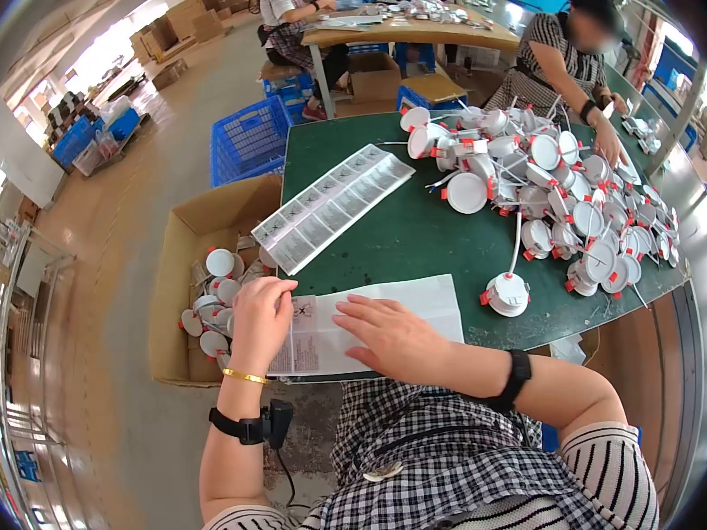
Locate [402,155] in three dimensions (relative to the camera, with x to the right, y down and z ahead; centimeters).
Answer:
(10.3, -22.9, 52.9)

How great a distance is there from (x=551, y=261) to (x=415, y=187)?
11.66 inches

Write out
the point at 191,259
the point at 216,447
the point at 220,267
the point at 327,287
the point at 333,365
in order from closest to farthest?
1. the point at 216,447
2. the point at 333,365
3. the point at 327,287
4. the point at 220,267
5. the point at 191,259

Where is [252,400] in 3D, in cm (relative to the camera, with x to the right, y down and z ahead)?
(-12.0, 16.2, 27.8)

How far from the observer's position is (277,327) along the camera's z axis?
32.2 centimetres

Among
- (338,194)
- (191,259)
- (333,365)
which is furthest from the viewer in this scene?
(191,259)

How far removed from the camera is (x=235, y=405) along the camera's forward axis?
10.46 inches

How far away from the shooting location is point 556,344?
2.744 feet

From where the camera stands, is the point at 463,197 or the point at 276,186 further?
the point at 276,186

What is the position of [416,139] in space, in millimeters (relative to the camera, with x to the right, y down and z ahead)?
(131, -257, 503)

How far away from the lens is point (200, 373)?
1.862 ft

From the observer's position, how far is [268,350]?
30.5 cm

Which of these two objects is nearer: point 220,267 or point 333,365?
point 333,365

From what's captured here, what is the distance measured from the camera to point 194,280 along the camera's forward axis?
2.180 ft

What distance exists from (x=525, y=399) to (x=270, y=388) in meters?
1.072

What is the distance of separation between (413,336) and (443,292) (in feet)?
0.440

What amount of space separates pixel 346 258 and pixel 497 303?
0.253 metres

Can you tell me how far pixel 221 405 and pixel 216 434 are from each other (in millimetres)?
38

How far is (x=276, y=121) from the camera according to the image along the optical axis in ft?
5.012

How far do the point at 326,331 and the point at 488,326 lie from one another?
9.72 inches

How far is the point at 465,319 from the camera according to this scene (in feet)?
1.252

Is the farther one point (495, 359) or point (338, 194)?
point (338, 194)

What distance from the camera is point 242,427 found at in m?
0.258
